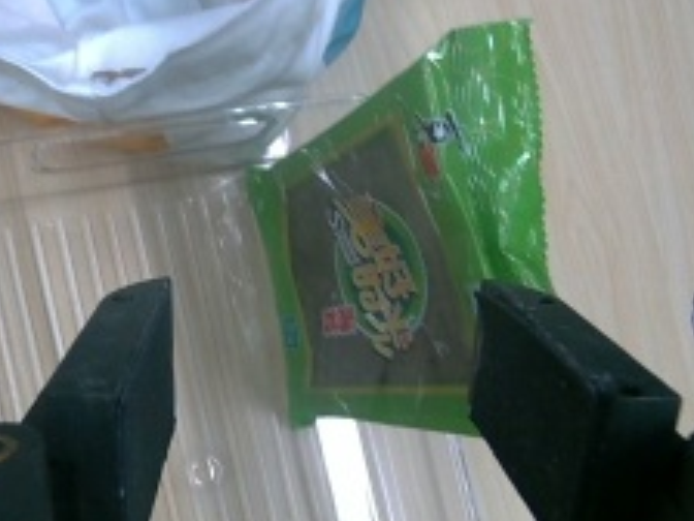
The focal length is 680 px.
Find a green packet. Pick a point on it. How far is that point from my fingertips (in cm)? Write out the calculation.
Where the fingertips would meet: at (318, 327), depth ≈ 11.2 cm
Green packet: at (401, 206), depth ≈ 20.5 cm
Forward = object depth - fingertip depth = 20.5 - 11.2 = 9.3 cm
Right of the fingertips ≈ 3.2 cm
Down from the fingertips ≈ -3.1 cm
Distance = sqrt(forward^2 + right^2 + down^2) = sqrt(9.3^2 + 3.2^2 + (-3.1)^2) = 10.3 cm
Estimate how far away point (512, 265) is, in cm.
17.5
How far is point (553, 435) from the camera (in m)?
0.08
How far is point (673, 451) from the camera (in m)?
0.07
